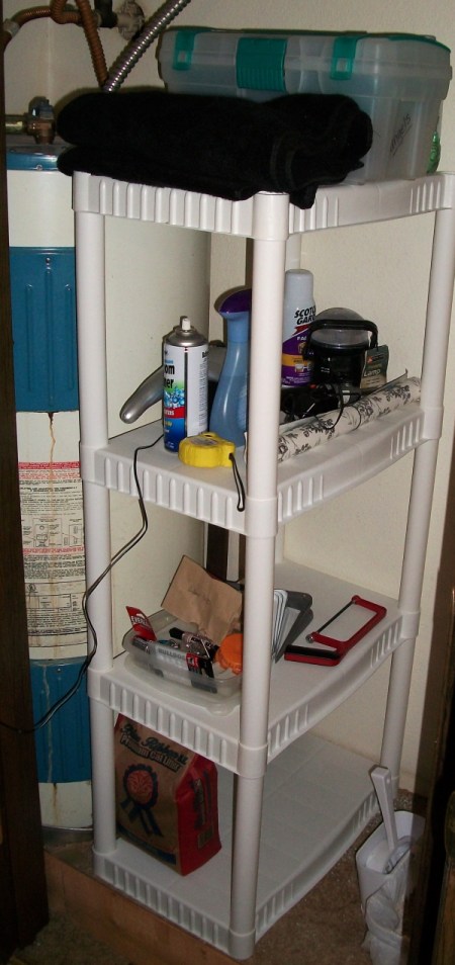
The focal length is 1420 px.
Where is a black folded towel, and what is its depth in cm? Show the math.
Position in the image: (217, 141)
Edge pixels: (60, 135), (369, 147)
Size in pixels = sqrt((369 - 60)**2 + (147 - 135)**2) = 309 px
Physical size ~ 45.5 cm
Depth = focal length * physical size / size in pixels = 1420 * 45.5 / 309 = 209.1 cm
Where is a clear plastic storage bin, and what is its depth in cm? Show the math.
Position in the image: (326, 70)
Edge pixels: (162, 44), (439, 108)
Size in pixels = sqrt((439 - 162)**2 + (108 - 44)**2) = 284 px
Physical size ~ 46.0 cm
Depth = focal length * physical size / size in pixels = 1420 * 46.0 / 284 = 230.0 cm
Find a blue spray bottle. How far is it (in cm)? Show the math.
Position in the image: (234, 369)
Edge pixels: (230, 440), (242, 288)
Size in pixels = sqrt((242 - 230)**2 + (440 - 288)**2) = 152 px
Physical size ~ 25.3 cm
Depth = focal length * physical size / size in pixels = 1420 * 25.3 / 152 = 236.4 cm
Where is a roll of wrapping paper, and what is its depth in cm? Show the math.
Position in the image: (348, 418)
Edge pixels: (278, 450), (420, 383)
Size in pixels = sqrt((420 - 278)**2 + (450 - 383)**2) = 157 px
Physical size ~ 26.7 cm
Depth = focal length * physical size / size in pixels = 1420 * 26.7 / 157 = 241.5 cm
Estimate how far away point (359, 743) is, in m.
3.043
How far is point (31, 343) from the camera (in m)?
2.461
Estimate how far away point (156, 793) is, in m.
2.597
